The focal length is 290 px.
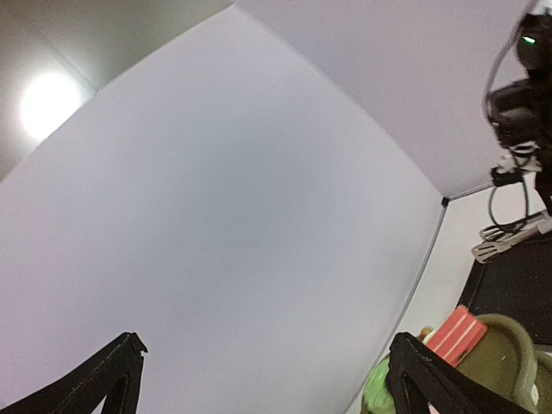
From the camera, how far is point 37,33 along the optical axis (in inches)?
42.15

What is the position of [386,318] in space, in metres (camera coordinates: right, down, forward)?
(0.295, 0.288, 0.651)

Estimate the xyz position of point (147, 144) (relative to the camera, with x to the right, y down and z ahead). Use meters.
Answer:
(-0.247, -0.119, 0.567)

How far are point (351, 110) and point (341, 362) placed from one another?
0.64 metres

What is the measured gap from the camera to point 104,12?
1073mm

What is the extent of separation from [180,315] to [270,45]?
703 millimetres

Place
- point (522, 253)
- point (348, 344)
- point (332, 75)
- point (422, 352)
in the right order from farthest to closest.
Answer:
point (332, 75) → point (348, 344) → point (522, 253) → point (422, 352)

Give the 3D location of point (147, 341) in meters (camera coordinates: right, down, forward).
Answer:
(-0.224, 0.259, 0.478)

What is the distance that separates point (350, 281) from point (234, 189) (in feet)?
1.10

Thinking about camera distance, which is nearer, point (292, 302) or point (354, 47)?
point (292, 302)

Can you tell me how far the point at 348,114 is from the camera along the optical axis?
29.88 inches

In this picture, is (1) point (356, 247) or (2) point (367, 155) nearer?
(1) point (356, 247)

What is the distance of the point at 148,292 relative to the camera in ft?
1.65

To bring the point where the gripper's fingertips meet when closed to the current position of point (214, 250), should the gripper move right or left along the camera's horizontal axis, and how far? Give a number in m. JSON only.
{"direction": "left", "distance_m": 0.104}

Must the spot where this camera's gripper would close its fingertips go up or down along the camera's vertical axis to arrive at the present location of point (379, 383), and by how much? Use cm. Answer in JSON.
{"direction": "down", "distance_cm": 13.2}

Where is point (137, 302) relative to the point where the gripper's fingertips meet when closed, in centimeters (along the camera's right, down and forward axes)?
(-24.1, 13.2, 39.5)

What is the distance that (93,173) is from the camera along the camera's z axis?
513mm

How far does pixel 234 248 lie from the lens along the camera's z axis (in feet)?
1.89

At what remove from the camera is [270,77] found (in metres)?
0.70

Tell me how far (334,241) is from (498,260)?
384mm

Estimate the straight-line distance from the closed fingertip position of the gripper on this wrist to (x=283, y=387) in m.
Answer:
0.56

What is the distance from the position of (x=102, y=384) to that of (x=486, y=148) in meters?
0.89

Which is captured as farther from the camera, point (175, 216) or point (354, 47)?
point (354, 47)

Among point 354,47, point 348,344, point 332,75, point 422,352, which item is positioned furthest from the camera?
point 332,75

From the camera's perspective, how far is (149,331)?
48.3 centimetres

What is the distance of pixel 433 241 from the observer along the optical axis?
75.6 cm

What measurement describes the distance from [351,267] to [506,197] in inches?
17.99
